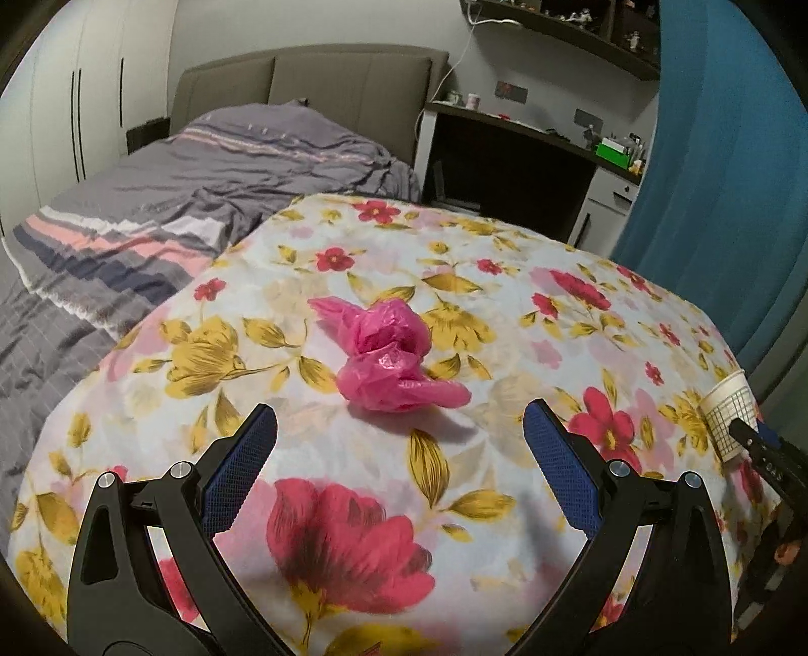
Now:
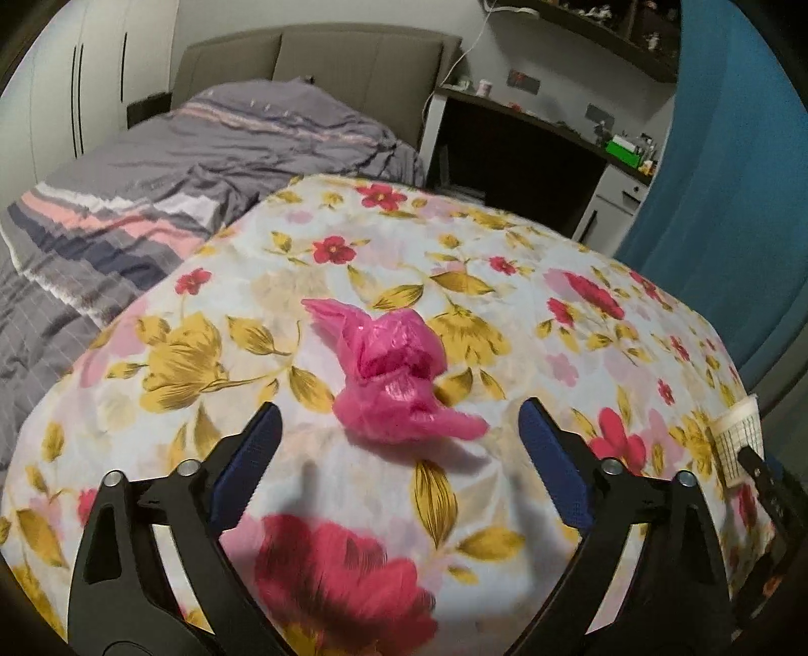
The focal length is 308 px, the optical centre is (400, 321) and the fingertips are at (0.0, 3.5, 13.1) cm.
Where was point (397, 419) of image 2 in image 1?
[390, 388]
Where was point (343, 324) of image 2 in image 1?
[342, 313]
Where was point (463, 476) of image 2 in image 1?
[454, 444]
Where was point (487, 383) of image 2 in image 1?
[474, 366]
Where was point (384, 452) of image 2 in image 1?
[381, 423]
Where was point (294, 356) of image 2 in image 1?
[302, 348]
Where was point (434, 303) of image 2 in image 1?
[424, 301]
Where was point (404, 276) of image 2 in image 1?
[398, 279]
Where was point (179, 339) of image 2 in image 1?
[199, 337]
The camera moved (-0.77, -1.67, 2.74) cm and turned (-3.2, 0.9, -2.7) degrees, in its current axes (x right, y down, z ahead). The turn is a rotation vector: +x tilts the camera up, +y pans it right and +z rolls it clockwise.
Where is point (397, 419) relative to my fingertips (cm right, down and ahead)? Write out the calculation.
In image 1: (390, 388)
Lens distortion: small
Without the rotation = (390, 388) rotated by (3.2, -0.9, 2.7) degrees = (383, 370)
Disparity in y = 370 - 419 = -49 px
Pixels from centre = 370 - 321 = 49 px
Depth = (focal length * move down - pixels from centre * move ahead) / disparity = (308 * (-1.67) - 49 * 2.74) / (-49) = (-514.36 - 134.26) / (-49) = -648.62 / (-49) = 13.2 cm
Right of the camera = (x - centre x) * depth / focal length = (397 - 400) * 13.2 / 308 = -0.1 cm
Down from the camera = (y - centre y) * depth / focal length = (419 - 321) * 13.2 / 308 = 4.2 cm
Offset = (right, down, depth) - fingertips = (-0.1, 4.2, 13.2) - (0.0, 3.5, 13.1) = (-0.1, 0.7, 0.1) cm
Between the fingers? yes
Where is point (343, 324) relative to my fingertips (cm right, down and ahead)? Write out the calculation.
In image 1: (342, 313)
Lens distortion: small
Without the rotation = (342, 313) rotated by (3.2, -0.9, 2.7) degrees = (338, 293)
Disparity in y = 293 - 324 = -31 px
Pixels from centre = 293 - 321 = -28 px
Depth = (focal length * move down - pixels from centre * move ahead) / disparity = (308 * (-1.67) - (-28) * 2.74) / (-31) = (-514.36 - (-76.72)) / (-31) = -437.64 / (-31) = 14.1 cm
Right of the camera = (x - centre x) * depth / focal length = (343 - 400) * 14.1 / 308 = -2.6 cm
Down from the camera = (y - centre y) * depth / focal length = (324 - 321) * 14.1 / 308 = 0.1 cm
Offset = (right, down, depth) - fingertips = (-2.6, 0.1, 14.1) - (0.0, 3.5, 13.1) = (-2.6, -3.4, 1.0) cm
Between the fingers? no
